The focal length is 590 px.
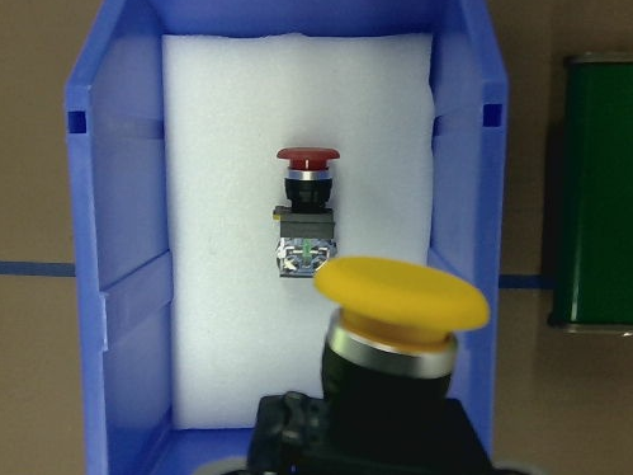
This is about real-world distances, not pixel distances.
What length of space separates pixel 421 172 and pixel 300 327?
13.0 centimetres

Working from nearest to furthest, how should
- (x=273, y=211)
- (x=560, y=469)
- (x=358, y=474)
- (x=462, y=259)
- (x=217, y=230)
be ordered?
1. (x=358, y=474)
2. (x=462, y=259)
3. (x=273, y=211)
4. (x=217, y=230)
5. (x=560, y=469)

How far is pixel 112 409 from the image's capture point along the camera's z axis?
304mm

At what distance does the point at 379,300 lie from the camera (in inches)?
4.96

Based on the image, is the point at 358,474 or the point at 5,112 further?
the point at 5,112

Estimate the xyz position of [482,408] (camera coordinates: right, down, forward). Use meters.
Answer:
(0.081, 0.083, 0.289)

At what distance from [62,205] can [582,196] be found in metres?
0.340

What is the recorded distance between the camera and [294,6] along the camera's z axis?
1.124 ft

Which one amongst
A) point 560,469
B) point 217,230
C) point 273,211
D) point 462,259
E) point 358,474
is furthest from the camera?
point 560,469

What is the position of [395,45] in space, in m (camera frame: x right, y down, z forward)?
(0.049, -0.121, 0.366)

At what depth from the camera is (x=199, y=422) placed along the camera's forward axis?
40.2cm

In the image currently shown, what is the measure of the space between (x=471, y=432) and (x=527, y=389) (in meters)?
0.320

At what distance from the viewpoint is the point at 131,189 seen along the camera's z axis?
12.86 inches

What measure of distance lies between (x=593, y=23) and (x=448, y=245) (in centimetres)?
19.3

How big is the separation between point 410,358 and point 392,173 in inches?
10.35

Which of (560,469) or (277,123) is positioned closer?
(277,123)

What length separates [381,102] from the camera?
371mm

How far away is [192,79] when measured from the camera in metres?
0.372

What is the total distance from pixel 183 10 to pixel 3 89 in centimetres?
15.0

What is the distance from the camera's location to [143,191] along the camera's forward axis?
344 mm

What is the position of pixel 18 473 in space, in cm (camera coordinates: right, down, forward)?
(-22.2, 17.5, 44.5)

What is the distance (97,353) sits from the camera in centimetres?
28.9

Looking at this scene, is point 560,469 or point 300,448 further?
point 560,469
